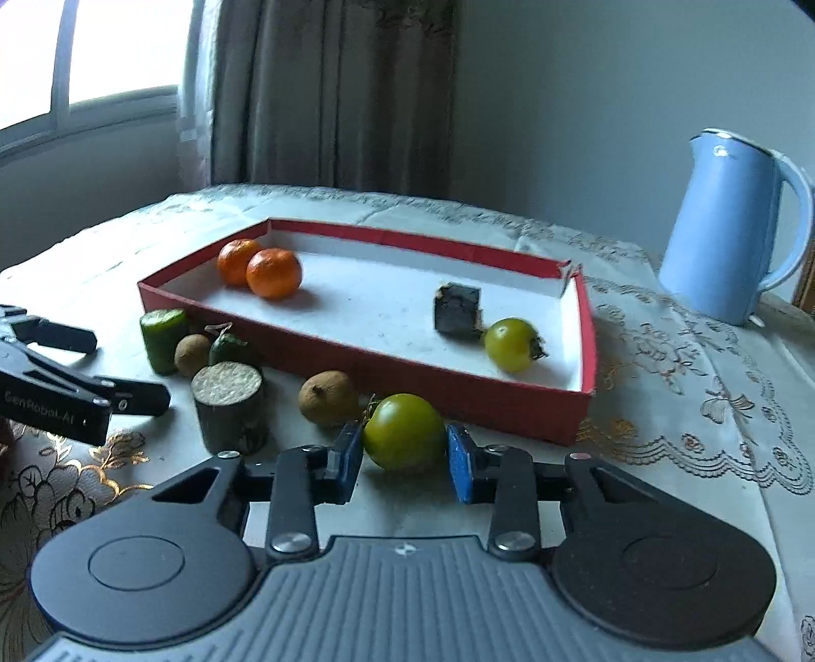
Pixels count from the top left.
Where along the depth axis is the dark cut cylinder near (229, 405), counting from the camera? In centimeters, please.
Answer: It's about 14.6 centimeters away.
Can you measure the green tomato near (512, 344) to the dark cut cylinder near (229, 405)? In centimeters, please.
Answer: My estimate is 15.4 centimeters.
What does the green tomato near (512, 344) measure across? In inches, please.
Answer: Best guess: 1.3 inches.
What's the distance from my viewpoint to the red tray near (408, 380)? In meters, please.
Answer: Looks like 0.184 meters.
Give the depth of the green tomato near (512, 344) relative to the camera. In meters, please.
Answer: Looks like 0.215 meters.
